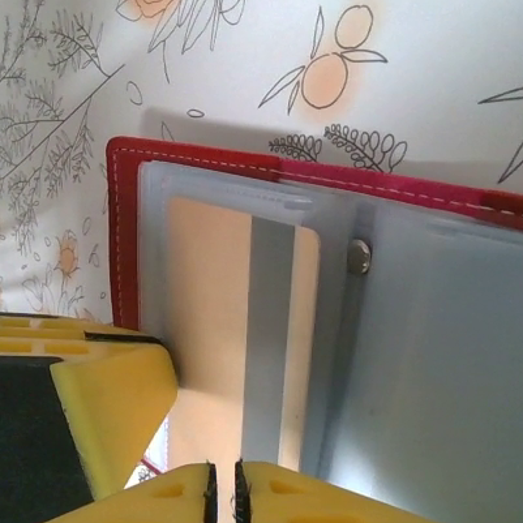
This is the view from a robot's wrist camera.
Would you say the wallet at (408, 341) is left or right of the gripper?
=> right
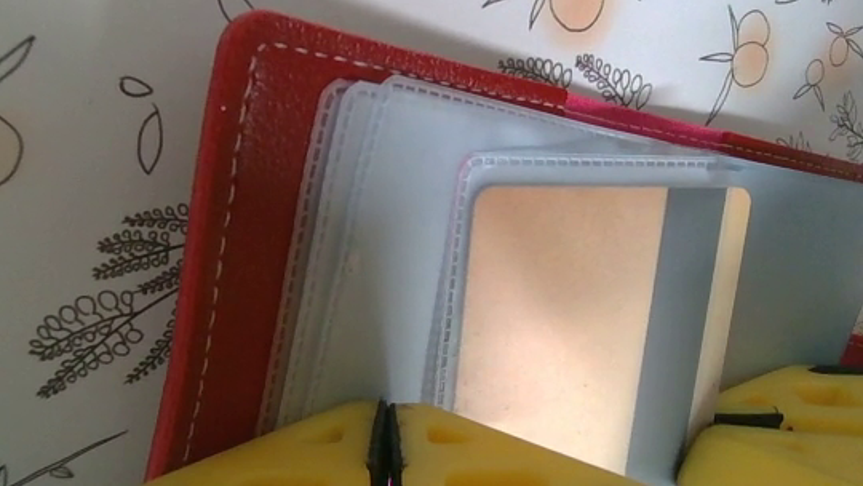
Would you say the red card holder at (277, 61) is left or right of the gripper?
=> left
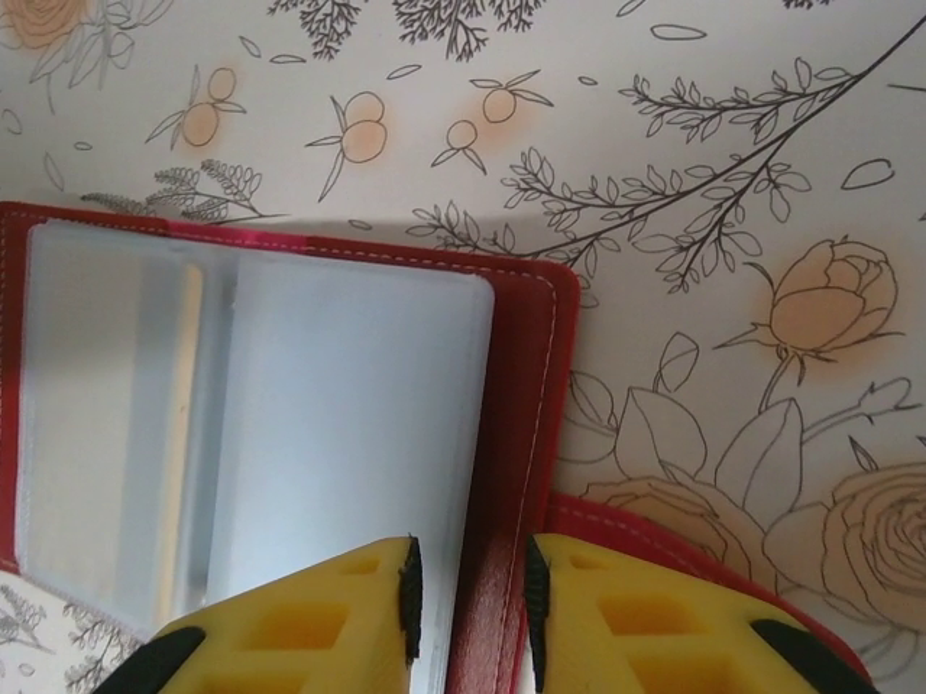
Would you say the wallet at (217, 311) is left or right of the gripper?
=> left
